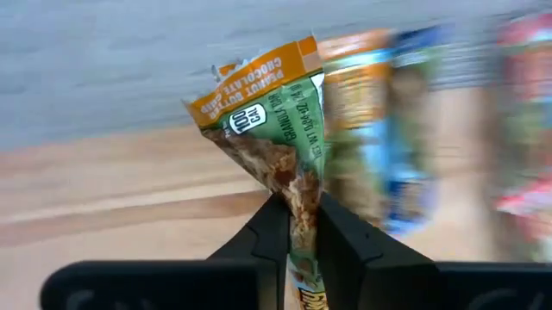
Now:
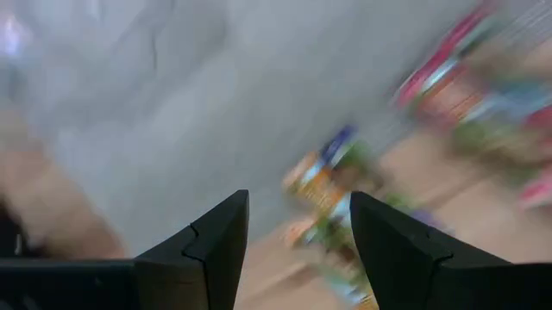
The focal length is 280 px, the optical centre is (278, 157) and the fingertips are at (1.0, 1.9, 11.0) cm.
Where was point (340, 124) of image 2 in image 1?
[431, 21]
